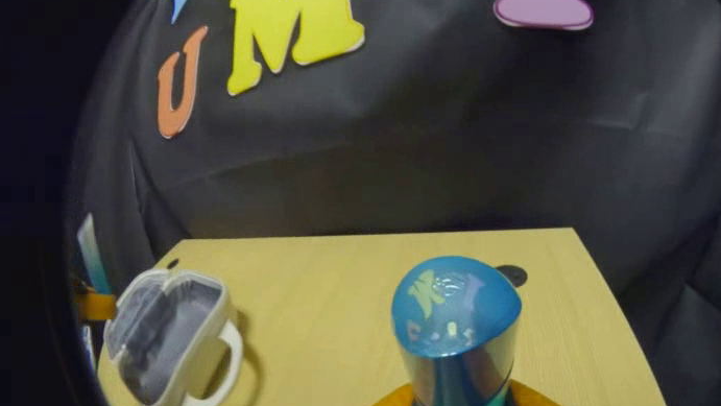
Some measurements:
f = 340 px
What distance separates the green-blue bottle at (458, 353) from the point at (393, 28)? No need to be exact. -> 602 mm
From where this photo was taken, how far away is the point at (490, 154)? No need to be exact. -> 573 mm
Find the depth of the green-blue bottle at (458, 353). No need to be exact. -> 65 mm
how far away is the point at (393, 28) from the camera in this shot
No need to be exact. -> 529 mm
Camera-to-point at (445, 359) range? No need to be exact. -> 66 mm
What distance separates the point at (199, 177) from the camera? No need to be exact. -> 783 mm
